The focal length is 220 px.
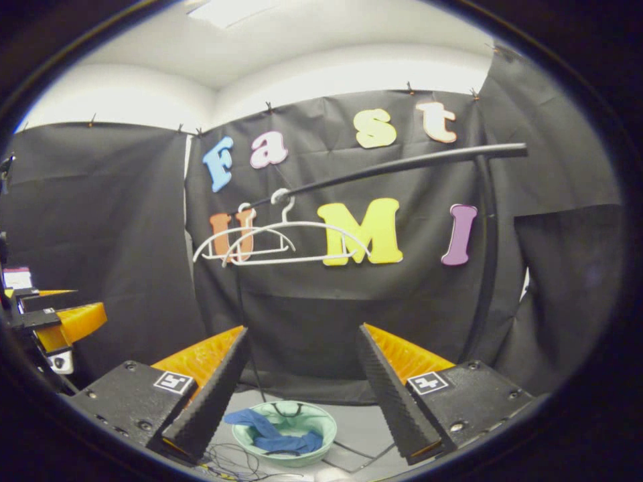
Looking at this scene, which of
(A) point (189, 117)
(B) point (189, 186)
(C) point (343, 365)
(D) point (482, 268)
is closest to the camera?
(D) point (482, 268)

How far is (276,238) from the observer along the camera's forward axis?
1016mm

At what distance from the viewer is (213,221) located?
114.0 centimetres

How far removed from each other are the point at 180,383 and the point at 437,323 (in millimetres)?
1059

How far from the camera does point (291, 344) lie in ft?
3.356

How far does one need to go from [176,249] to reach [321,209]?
35.03 inches

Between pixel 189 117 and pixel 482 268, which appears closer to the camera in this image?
pixel 482 268

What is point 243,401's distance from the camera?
36.95 inches

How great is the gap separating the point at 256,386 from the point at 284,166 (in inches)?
60.24

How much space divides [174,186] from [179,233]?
34.4cm

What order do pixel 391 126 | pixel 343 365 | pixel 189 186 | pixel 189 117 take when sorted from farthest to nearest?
pixel 189 117
pixel 189 186
pixel 343 365
pixel 391 126

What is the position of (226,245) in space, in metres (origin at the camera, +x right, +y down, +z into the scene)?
(-0.525, 0.025, 1.096)

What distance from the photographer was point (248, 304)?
106.3 cm

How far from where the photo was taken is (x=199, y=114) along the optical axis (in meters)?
1.408

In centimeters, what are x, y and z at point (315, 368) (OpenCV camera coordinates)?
(-1.6, 82.0, 101.5)

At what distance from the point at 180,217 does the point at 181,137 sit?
0.652m

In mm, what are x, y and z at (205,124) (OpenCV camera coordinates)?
(-971, -1170, 1393)

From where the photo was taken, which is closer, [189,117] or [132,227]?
[132,227]

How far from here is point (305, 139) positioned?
3.205 ft

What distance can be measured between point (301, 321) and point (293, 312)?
0.065 metres

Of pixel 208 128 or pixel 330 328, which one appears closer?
pixel 330 328

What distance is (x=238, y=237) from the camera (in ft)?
3.581

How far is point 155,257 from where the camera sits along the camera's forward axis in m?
0.934
